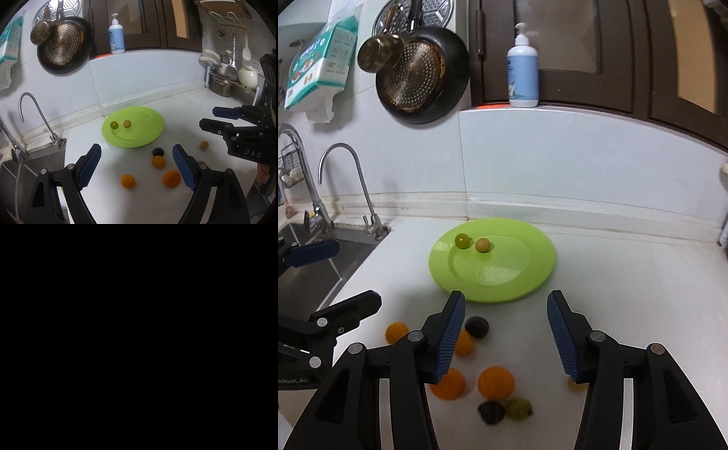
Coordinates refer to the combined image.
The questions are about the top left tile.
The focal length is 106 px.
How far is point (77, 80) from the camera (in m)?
0.346
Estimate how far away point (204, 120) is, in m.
0.130
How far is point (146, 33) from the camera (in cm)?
40.5
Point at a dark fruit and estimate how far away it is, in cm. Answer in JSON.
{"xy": [158, 151], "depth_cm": 25.8}
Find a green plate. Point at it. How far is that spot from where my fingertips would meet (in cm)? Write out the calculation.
Where the fingertips would meet: pixel (136, 144), depth ≈ 13.1 cm
Green plate: pixel (146, 136), depth ≈ 32.6 cm
Ahead = object depth - fingertip depth = 32.6 - 13.1 = 19.5 cm
Right of the fingertips ≈ 3.2 cm
Down from the fingertips ≈ 2.6 cm
Straight-line distance = √(ahead² + right² + down²) = √(19.5² + 3.2² + 2.6²) = 19.9 cm
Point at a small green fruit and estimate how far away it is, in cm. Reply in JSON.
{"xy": [114, 124], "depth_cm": 36.6}
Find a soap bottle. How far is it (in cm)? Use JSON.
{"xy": [116, 36], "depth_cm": 31.9}
